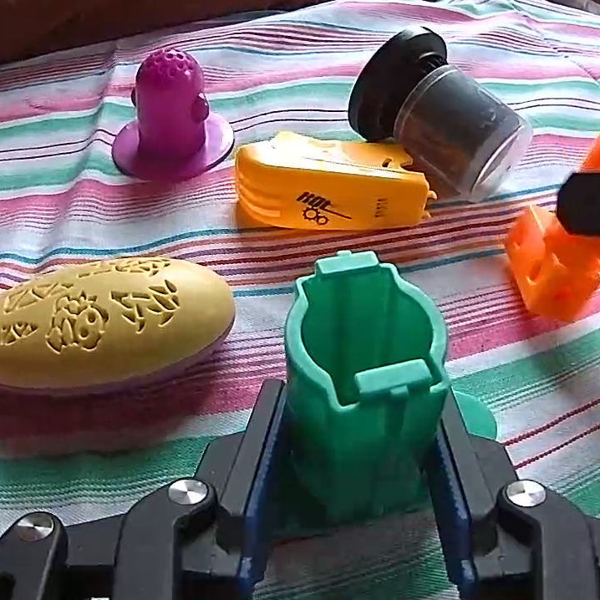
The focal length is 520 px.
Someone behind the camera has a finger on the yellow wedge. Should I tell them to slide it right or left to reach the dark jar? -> right
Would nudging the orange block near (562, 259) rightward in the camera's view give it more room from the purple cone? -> yes
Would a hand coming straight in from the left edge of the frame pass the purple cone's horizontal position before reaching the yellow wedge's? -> yes
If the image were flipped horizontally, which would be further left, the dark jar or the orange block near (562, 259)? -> the orange block
